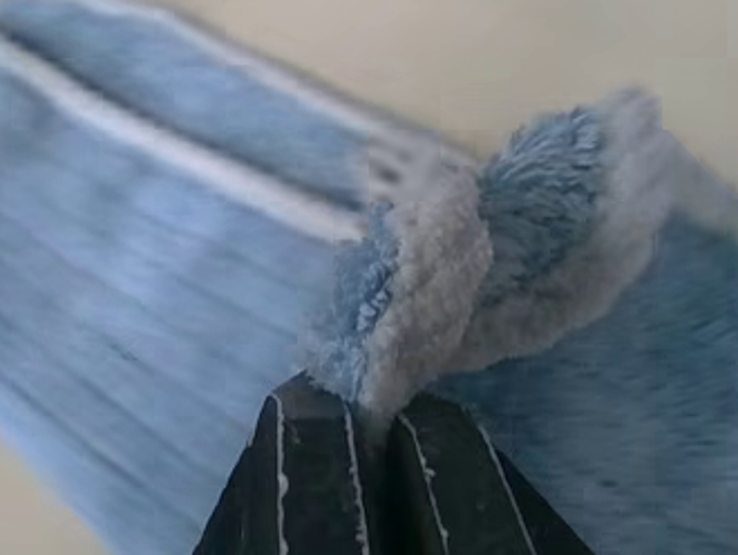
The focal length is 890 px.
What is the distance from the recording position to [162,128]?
9.54 inches

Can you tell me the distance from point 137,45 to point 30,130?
0.135 ft

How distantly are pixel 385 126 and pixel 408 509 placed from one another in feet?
0.516

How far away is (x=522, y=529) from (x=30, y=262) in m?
0.199

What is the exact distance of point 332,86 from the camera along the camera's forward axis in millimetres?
231

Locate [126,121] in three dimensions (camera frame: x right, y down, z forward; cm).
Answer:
(-6.8, -4.4, 24.8)

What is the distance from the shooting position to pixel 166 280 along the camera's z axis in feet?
0.708

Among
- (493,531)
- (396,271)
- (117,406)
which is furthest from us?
(117,406)

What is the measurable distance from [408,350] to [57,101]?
0.209m

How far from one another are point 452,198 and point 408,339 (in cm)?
1.8

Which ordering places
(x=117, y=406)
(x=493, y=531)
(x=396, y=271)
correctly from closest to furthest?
1. (x=493, y=531)
2. (x=396, y=271)
3. (x=117, y=406)

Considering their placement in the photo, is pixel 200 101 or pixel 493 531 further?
pixel 200 101

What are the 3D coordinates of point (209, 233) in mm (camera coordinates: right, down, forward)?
(-40, -11, 218)

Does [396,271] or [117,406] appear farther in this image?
[117,406]

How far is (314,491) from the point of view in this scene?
0.225ft

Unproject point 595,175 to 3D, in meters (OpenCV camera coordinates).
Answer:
(0.026, -0.012, 0.106)

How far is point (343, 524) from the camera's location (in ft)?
0.216

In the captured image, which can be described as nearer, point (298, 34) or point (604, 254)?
point (604, 254)

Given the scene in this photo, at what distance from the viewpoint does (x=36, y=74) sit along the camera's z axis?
270 millimetres

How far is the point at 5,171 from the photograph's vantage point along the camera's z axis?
0.842 feet

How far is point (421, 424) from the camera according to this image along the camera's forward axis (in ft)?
0.255

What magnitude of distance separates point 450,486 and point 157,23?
22.3 centimetres

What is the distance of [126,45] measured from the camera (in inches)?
10.30
